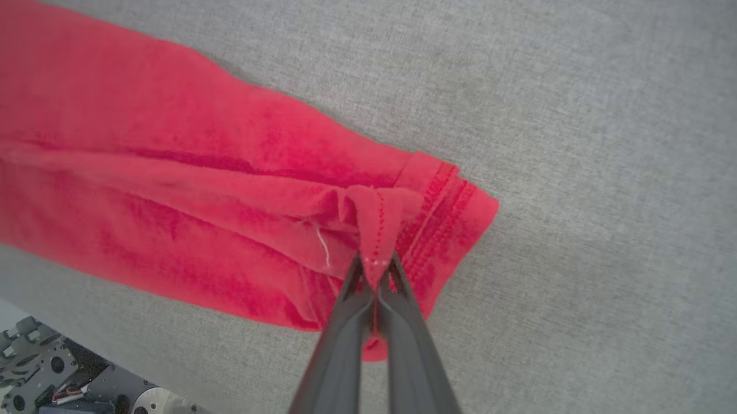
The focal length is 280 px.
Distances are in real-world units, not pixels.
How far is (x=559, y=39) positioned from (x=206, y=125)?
0.177 meters

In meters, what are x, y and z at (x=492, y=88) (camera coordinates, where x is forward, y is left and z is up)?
(0.131, -0.058, 0.055)

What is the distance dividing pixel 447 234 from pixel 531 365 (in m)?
0.077

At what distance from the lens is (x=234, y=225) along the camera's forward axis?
0.136 m

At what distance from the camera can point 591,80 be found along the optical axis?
0.129m

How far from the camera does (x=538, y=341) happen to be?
13.1 centimetres

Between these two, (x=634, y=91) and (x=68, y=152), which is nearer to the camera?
(x=634, y=91)

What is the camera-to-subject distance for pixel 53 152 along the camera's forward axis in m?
0.155

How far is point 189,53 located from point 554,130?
0.185 meters

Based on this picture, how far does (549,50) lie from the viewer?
130 millimetres

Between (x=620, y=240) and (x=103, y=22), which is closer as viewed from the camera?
(x=620, y=240)

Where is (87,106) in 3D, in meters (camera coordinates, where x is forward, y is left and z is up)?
(0.155, 0.159, 0.057)

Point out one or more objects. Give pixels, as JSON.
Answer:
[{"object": "bunched red hem", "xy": [397, 212]}]

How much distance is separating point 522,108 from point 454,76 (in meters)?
0.035

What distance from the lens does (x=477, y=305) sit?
5.24 inches

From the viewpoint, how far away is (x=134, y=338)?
16.5 centimetres

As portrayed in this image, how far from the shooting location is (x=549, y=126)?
0.422 feet
